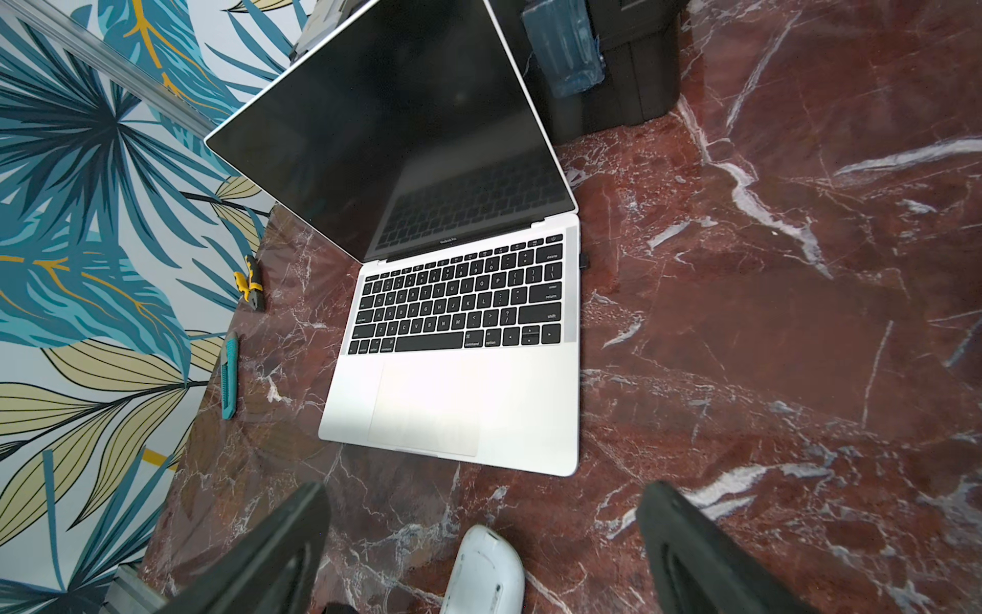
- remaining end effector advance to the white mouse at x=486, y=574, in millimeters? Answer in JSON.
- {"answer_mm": 71}
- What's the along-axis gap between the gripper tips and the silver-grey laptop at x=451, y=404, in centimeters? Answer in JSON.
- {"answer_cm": 18.4}
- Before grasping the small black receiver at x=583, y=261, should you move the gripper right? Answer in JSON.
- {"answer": true}
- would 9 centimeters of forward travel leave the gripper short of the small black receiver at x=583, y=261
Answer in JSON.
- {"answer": true}
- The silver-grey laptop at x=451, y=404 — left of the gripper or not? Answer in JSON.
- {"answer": true}
